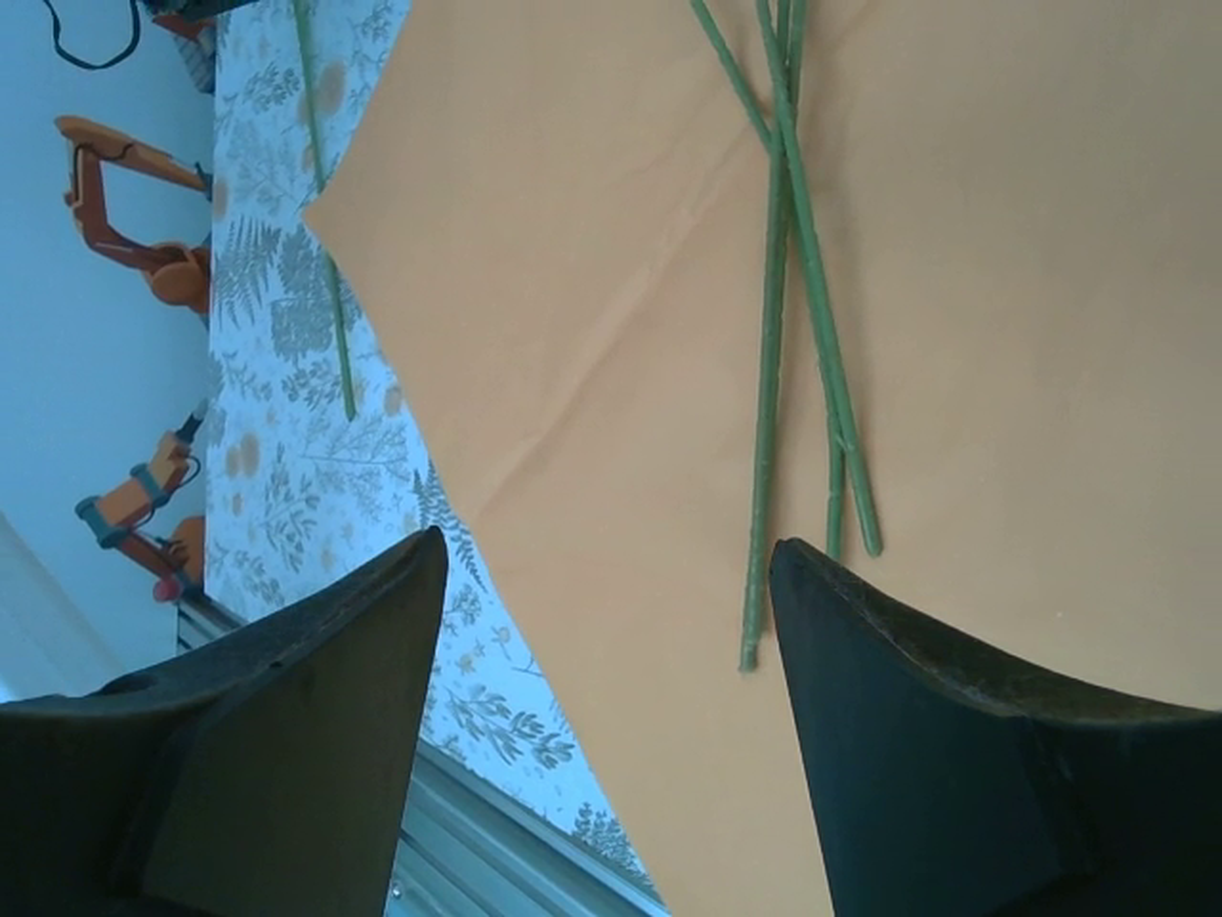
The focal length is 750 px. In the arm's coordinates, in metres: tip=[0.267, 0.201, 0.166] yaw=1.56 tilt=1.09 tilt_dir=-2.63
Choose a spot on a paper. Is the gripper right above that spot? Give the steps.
Paper: pixel (575, 287)
Where the gripper would land: (916, 515)
Error right in the image ≈ -0.165 m
Error up in the image ≈ 0.103 m
Image right, in the arm's axes = (cos(yaw), sin(yaw)) = (cos(1.56), sin(1.56)) = (0.011, 1.000)
Image up, in the arm's axes = (-sin(yaw), cos(yaw)) = (-1.000, 0.011)
Move = error right · image right + error up · image up = -0.165 · (0.011, 1.000) + 0.103 · (-1.000, 0.011) = (-0.105, -0.164) m
Target = tip + move = (0.267, 0.201) + (-0.105, -0.164) = (0.162, 0.037) m
Distance to move = √((-0.105)² + (-0.164)²) = 0.195 m
Lined up (within 0.02 m)? 0.195 ≥ 0.02, so no
